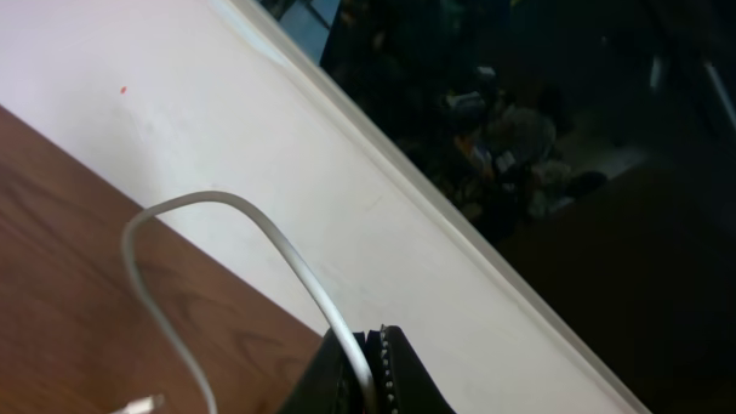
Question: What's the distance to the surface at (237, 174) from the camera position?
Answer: 23.8 in.

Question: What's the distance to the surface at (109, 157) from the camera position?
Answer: 24.0 in.

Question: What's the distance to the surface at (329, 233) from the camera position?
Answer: 25.6 in.

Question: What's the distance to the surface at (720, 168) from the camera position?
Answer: 46.2 in.

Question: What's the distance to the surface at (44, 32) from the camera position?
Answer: 20.2 in.

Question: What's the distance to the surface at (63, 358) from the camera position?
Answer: 18.3 in.

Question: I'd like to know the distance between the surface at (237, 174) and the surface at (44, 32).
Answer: 12.0 in.

